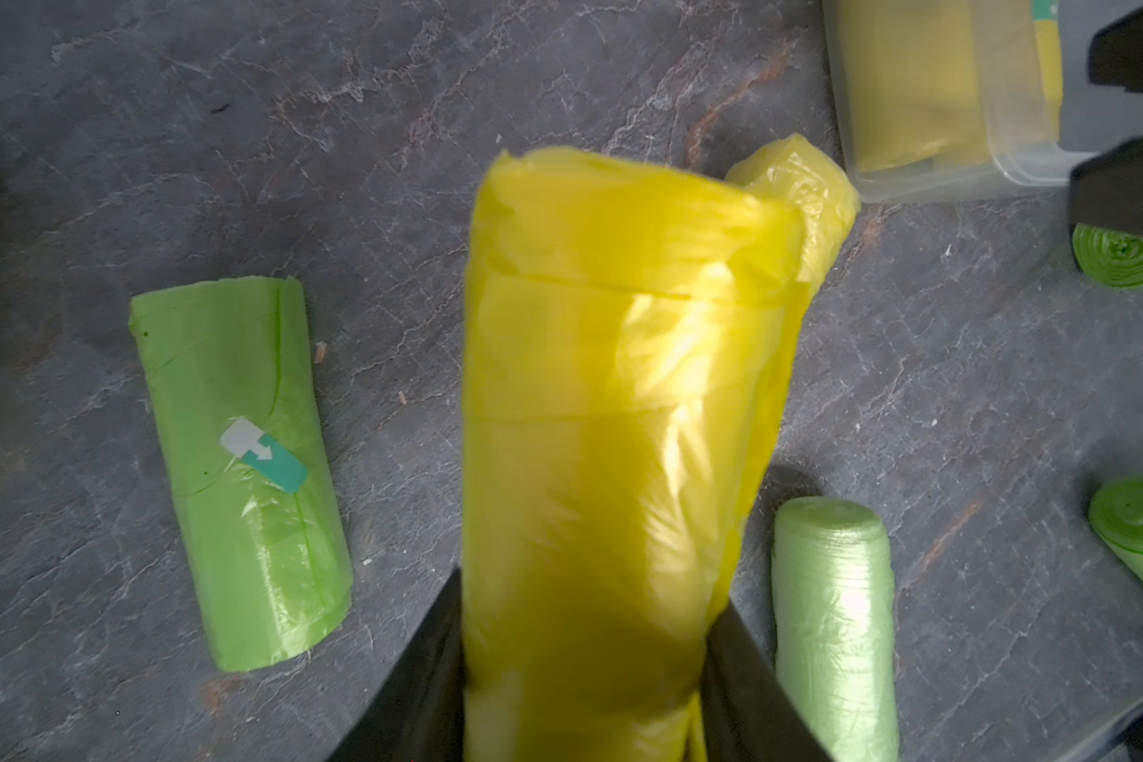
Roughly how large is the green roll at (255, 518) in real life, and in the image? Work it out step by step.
Actual size ≈ 12.4 cm
Edge pixels: (211, 281), (282, 660)
Apparent size = sqrt((282 - 211)^2 + (660 - 281)^2) = 386 px
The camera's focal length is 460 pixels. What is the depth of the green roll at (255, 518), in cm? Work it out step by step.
Depth = focal length * actual size / apparent size = 460 * 12.4 / 386 = 14.8 cm
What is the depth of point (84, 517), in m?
0.19
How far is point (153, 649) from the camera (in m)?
0.19
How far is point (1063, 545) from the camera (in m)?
0.29
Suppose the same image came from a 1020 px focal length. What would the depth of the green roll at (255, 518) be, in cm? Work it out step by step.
Depth = focal length * actual size / apparent size = 1020 * 12.4 / 386 = 32.8 cm
